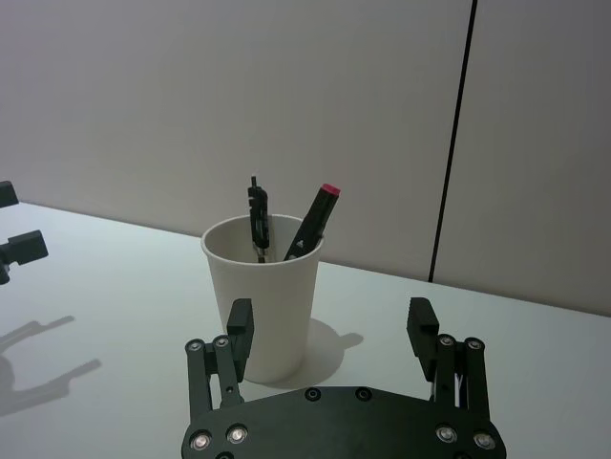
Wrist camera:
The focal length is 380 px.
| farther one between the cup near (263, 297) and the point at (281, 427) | the cup near (263, 297) |
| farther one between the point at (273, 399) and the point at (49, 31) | the point at (49, 31) |
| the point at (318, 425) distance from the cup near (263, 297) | 5 inches |
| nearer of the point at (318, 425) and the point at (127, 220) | the point at (318, 425) |
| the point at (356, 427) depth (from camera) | 4 inches |
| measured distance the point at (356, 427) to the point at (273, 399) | 1 inch |
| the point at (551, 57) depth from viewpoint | 13 inches |
